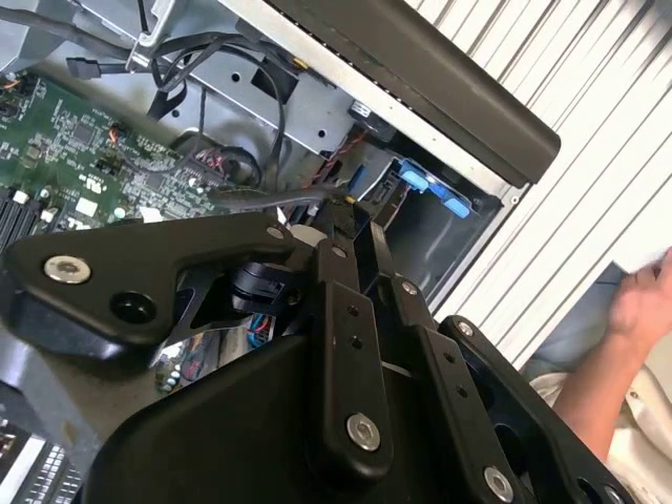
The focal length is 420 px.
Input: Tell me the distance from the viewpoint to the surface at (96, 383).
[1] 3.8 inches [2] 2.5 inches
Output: 2
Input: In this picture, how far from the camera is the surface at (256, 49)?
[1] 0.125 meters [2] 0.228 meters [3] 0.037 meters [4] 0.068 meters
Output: 2
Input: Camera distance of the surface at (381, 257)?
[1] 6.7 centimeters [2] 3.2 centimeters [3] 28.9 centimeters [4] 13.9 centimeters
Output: 4
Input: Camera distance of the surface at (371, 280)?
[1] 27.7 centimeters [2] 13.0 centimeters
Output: 2
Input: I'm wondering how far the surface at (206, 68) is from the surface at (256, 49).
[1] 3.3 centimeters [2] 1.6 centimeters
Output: 1
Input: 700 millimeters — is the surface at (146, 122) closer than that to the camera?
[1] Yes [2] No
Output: 1
